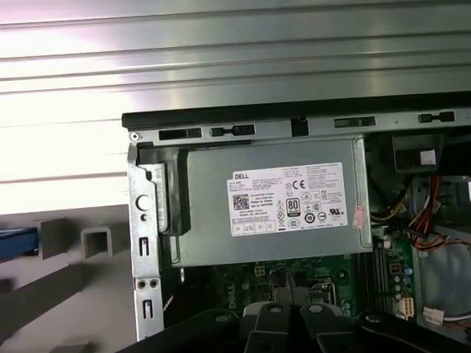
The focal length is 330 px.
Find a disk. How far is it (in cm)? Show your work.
Pixel: (18, 242)
Edges: (18, 229), (20, 256)
Span in pixels = √((20 − 18)² + (256 − 229)²) = 27 px
True span ≈ 2.6 cm
Distance = focal length × true span ÷ span in pixels = 330 × 2.6 ÷ 27 = 31.8 cm
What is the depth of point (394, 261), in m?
0.36
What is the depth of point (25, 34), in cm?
37.3
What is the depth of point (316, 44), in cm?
38.1
